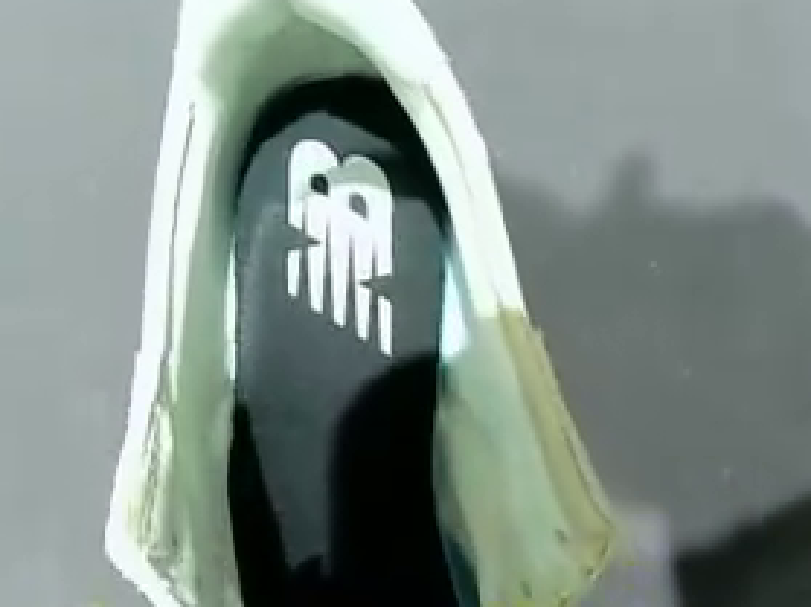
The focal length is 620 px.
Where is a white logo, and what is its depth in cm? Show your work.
Position in the image: (347, 216)
Opposite edges: (297, 248), (393, 248)
Size in pixels = 393 - 297 = 96 px
Physical size ~ 2.7 cm
Distance = focal length * physical size / size in pixels = 620 * 2.7 / 96 = 17.4 cm
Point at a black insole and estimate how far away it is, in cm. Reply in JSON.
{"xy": [321, 166], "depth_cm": 16.7}
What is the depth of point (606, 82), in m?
0.194
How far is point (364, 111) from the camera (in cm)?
16.3
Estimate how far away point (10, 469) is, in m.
0.232
